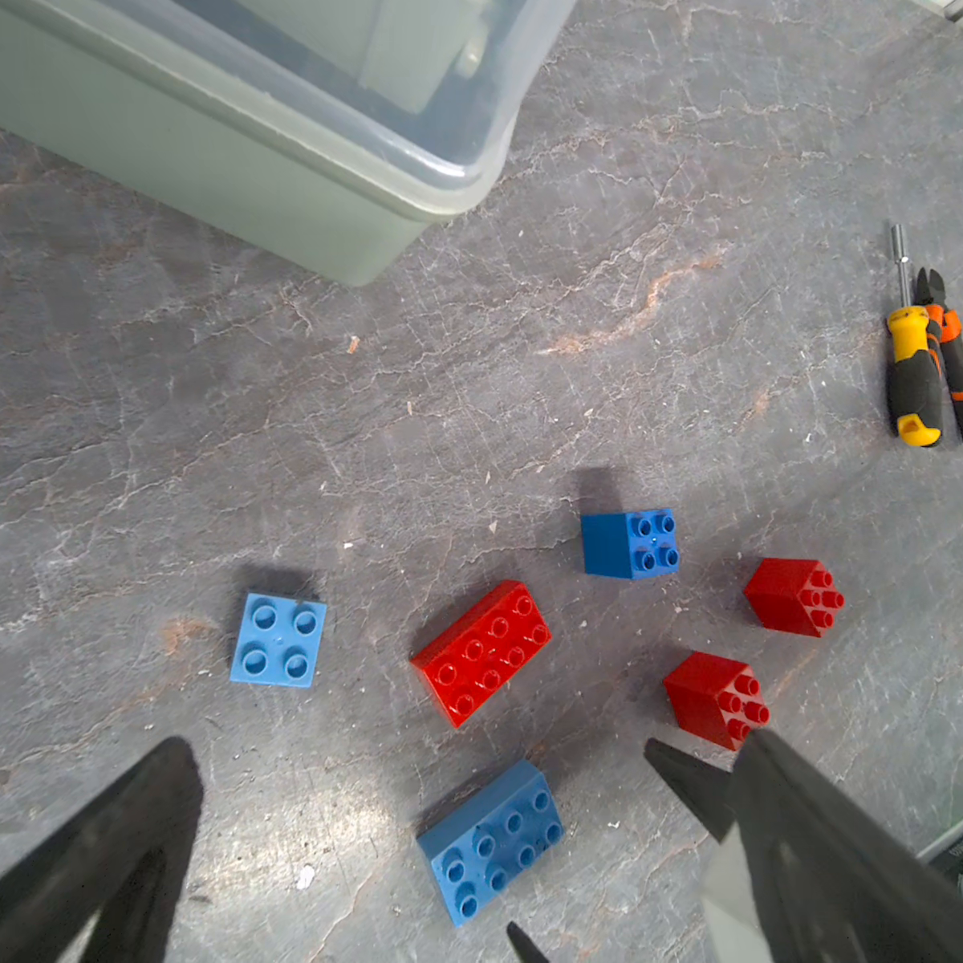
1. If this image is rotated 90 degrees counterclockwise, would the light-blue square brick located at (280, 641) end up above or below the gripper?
below
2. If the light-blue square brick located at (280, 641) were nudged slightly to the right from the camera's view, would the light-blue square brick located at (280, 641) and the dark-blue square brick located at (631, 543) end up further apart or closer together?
closer together
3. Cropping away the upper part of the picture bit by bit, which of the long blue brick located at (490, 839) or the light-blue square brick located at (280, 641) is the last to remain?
the long blue brick
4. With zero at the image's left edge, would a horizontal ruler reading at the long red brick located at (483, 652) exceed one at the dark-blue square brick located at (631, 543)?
no
